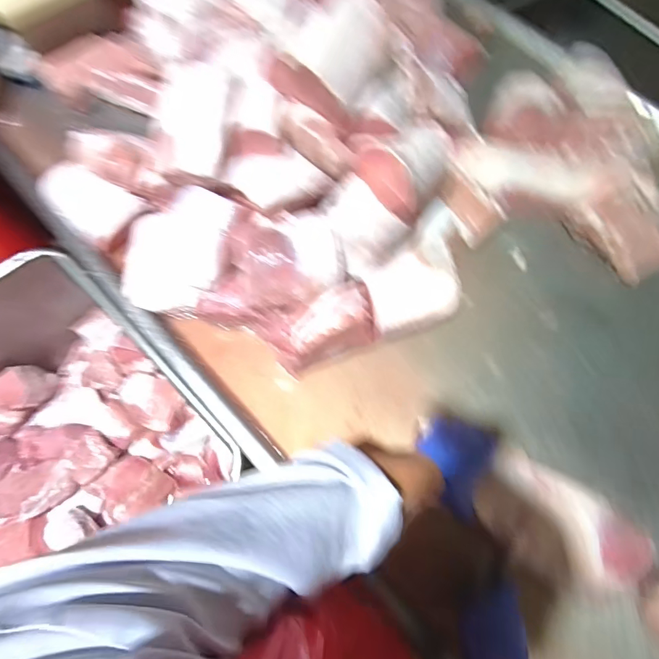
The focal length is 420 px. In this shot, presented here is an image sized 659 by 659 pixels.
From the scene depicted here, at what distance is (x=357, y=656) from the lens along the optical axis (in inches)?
12.99

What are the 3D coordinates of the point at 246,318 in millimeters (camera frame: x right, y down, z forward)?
(-136, -18, 685)

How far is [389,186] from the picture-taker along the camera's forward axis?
2.065ft

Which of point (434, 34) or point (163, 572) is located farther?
point (434, 34)

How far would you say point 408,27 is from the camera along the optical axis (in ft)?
3.17

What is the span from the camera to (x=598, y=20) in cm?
134.5

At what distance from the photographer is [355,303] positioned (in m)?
0.66

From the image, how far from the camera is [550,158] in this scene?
2.686ft

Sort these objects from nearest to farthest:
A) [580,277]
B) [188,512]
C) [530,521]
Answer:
[188,512] → [530,521] → [580,277]

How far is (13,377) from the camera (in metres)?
1.09

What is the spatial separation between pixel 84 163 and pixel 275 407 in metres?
0.56

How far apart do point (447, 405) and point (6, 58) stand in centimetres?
112.8

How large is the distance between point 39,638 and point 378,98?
690mm

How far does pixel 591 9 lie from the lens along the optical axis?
134.2 cm

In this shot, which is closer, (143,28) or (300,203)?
(300,203)

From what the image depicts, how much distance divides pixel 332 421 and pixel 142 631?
501 millimetres

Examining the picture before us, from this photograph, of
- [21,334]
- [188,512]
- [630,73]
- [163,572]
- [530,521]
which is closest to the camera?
[163,572]

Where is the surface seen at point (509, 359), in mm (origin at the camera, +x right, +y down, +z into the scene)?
(311, 52, 721)

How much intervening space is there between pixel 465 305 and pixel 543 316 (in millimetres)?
146

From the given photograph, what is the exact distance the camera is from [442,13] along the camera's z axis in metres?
1.02

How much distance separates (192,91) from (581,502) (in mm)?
823

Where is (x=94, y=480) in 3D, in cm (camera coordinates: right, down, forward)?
(-61.2, 39.4, 108.5)

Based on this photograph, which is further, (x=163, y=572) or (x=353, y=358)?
(x=353, y=358)
